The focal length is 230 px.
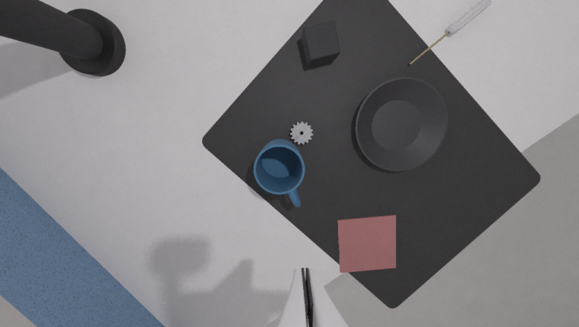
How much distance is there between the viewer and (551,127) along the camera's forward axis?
40.1 cm

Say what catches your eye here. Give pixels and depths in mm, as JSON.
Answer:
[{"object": "gear", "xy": [304, 135], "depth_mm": 381}, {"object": "screwdriver", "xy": [461, 22], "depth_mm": 353}, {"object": "tile", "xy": [366, 243], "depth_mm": 429}, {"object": "mug", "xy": [280, 169], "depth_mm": 399}]

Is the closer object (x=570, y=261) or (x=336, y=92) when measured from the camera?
(x=336, y=92)

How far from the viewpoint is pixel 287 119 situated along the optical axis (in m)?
0.388

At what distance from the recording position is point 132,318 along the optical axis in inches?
16.36

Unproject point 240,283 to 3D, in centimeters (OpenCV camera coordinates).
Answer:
(-9.2, 22.7, 44.2)

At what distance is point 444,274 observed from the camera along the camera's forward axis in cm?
152.5

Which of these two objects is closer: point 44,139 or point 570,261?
point 44,139

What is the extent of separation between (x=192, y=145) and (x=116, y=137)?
0.124 m

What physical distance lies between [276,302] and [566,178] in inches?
77.53

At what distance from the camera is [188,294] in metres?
0.443

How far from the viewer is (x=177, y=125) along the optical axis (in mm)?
386

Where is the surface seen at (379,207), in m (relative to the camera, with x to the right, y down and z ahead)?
(0.161, 0.079, 0.420)

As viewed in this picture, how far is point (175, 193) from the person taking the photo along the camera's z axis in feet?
1.335

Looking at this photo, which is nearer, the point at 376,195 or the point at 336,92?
the point at 336,92

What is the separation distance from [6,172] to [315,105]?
528 mm

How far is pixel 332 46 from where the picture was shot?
328mm

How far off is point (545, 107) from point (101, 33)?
0.712 metres
